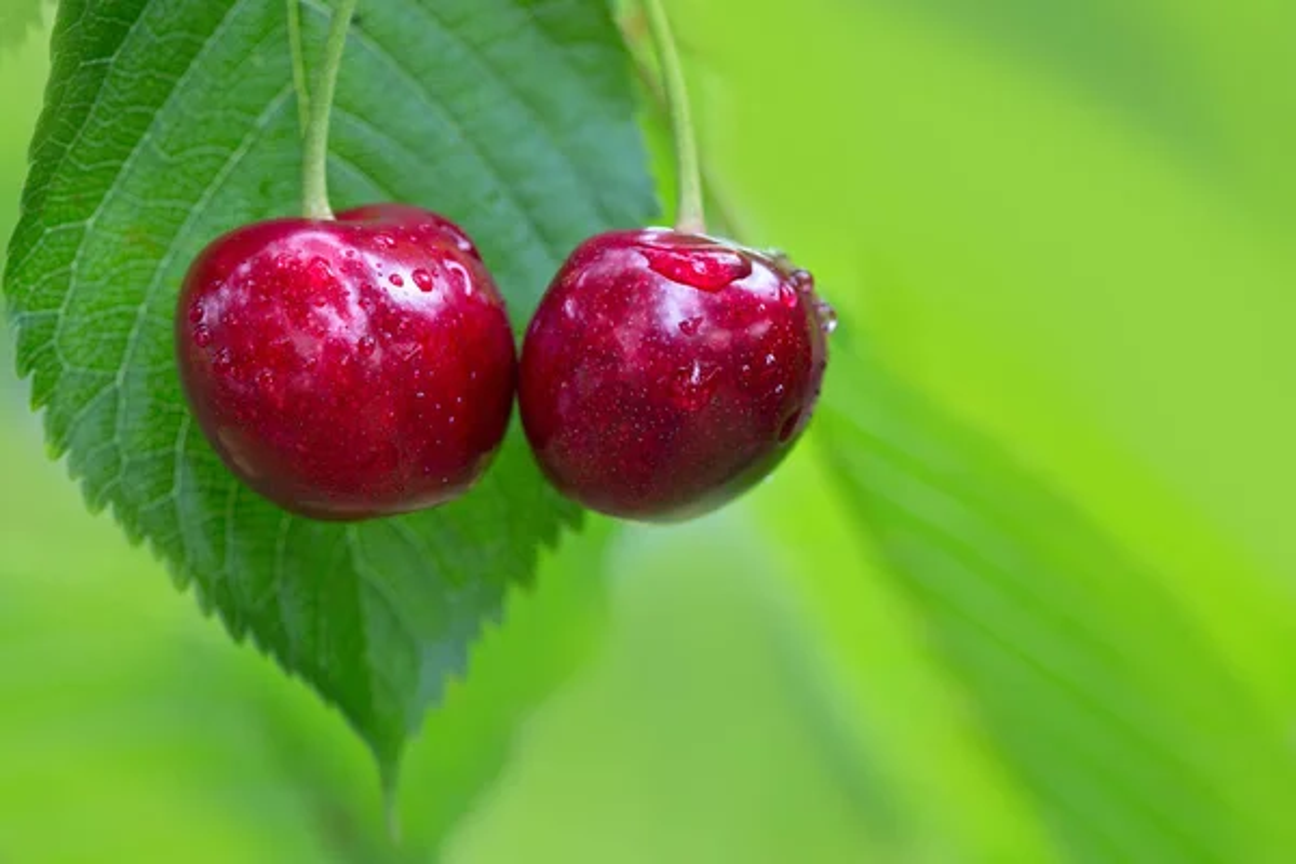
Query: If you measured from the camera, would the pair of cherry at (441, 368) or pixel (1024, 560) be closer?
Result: The pair of cherry at (441, 368).
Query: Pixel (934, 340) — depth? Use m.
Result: Approx. 0.25 m.
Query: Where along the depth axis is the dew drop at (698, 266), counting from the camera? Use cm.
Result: Approx. 20 cm.
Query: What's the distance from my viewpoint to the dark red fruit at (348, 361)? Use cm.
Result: Approx. 20 cm.
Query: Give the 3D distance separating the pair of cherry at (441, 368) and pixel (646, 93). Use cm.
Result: Approx. 5 cm.
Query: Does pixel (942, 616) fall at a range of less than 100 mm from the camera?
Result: Nope.
